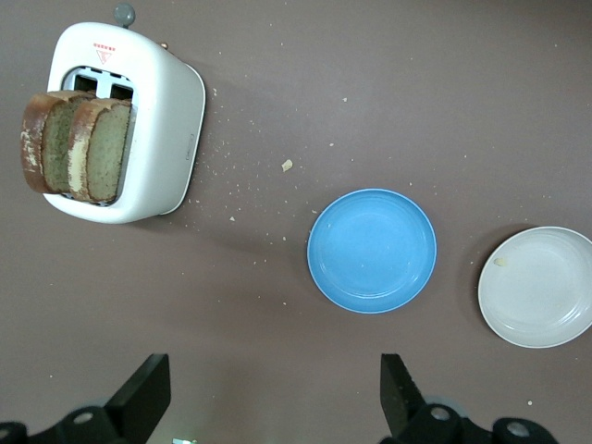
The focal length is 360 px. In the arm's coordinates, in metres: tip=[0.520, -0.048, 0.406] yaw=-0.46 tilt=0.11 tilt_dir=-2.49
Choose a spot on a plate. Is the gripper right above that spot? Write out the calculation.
Plate: at (373, 238)
Spot straight below the gripper: (306, 215)
Error right in the picture ≈ 0.106 m
Error up in the picture ≈ -0.036 m
Picture right, in the arm's axes = (cos(yaw), sin(yaw)) = (cos(-0.46), sin(-0.46)) = (0.896, -0.444)
Picture up, in the arm's axes = (-sin(yaw), cos(yaw)) = (0.444, 0.896)
Move = error right × picture right + error up × picture up = 0.106 × (0.896, -0.444) + (-0.036) × (0.444, 0.896) = (0.079, -0.079) m
New position = tip + move = (0.520, -0.048) + (0.079, -0.079) = (0.599, -0.127) m
Length of the move = √(0.079² + (-0.079)²) = 0.112 m
Lined up (within 0.02 m)? 0.112 ≥ 0.02, so no
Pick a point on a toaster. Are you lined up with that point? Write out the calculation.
Toaster: at (105, 59)
Spot straight below the gripper: (306, 215)
Error right in the picture ≈ -0.211 m
Error up in the picture ≈ 0.200 m
Picture right, in the arm's axes = (cos(yaw), sin(yaw)) = (cos(-0.46), sin(-0.46)) = (0.896, -0.444)
Picture up, in the arm's axes = (-sin(yaw), cos(yaw)) = (0.444, 0.896)
Move = error right × picture right + error up × picture up = -0.211 × (0.896, -0.444) + 0.200 × (0.444, 0.896) = (-0.100, 0.273) m
New position = tip + move = (0.520, -0.048) + (-0.100, 0.273) = (0.420, 0.225) m
Length of the move = √((-0.100)² + 0.273²) = 0.291 m
Lined up (within 0.02 m)? 0.291 ≥ 0.02, so no
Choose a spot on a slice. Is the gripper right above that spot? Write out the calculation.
Slice: at (102, 119)
Spot straight below the gripper: (306, 215)
Error right in the picture ≈ -0.191 m
Error up in the picture ≈ 0.132 m
Picture right, in the arm's axes = (cos(yaw), sin(yaw)) = (cos(-0.46), sin(-0.46)) = (0.896, -0.444)
Picture up, in the arm's axes = (-sin(yaw), cos(yaw)) = (0.444, 0.896)
Move = error right × picture right + error up × picture up = -0.191 × (0.896, -0.444) + 0.132 × (0.444, 0.896) = (-0.113, 0.203) m
New position = tip + move = (0.520, -0.048) + (-0.113, 0.203) = (0.407, 0.155) m
Length of the move = √((-0.113)² + 0.203²) = 0.232 m
Lined up (within 0.02 m)? 0.232 ≥ 0.02, so no
